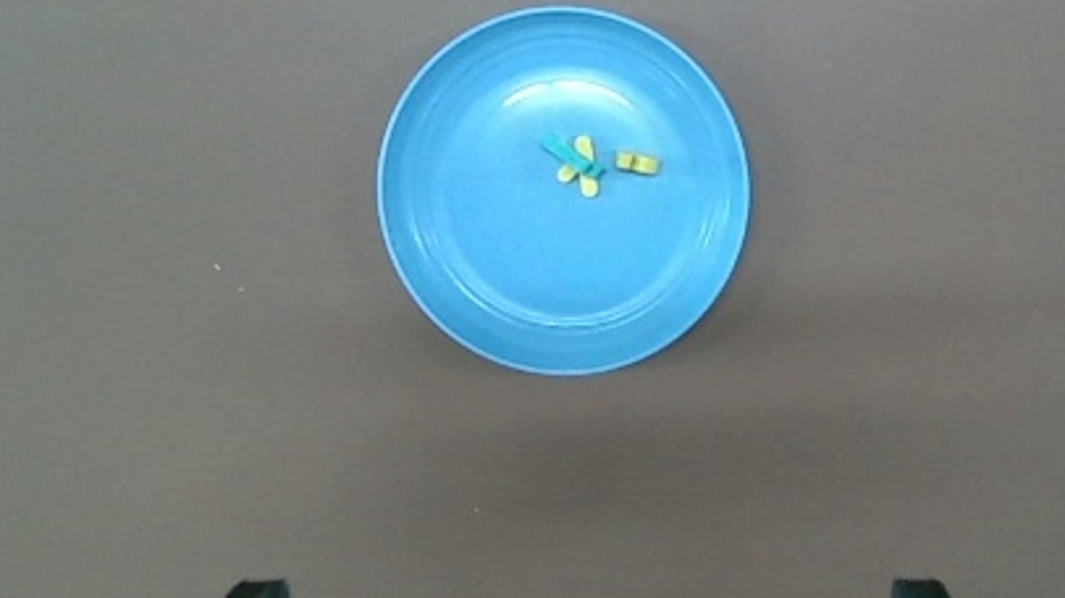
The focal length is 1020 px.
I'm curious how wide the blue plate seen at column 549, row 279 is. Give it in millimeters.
Looks like 197 millimeters.
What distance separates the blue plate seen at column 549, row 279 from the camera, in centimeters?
I'd say 56.3 centimeters.
